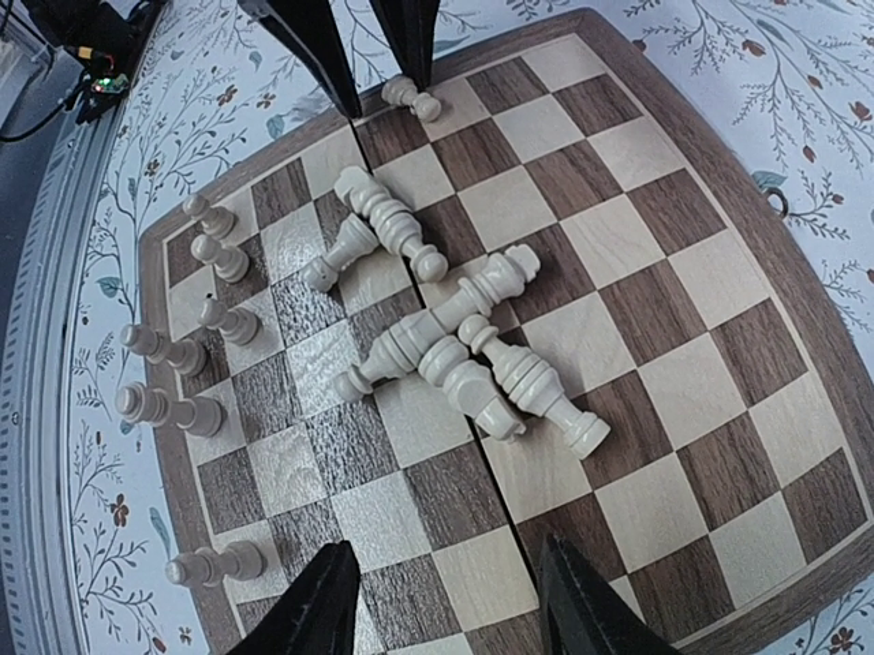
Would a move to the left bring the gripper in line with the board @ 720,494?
No
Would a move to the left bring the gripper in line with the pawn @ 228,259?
Yes
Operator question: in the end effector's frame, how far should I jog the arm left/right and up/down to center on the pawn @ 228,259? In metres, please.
The gripper should go 0.093 metres to the left and 0.032 metres up.
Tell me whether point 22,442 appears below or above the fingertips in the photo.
In the photo, point 22,442 is above the fingertips.
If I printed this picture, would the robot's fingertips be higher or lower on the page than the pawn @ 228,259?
In the picture, the robot's fingertips appear lower than the pawn @ 228,259.
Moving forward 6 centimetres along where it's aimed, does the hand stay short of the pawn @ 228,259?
Yes
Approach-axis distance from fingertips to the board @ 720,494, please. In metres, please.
Something like 0.027 metres.
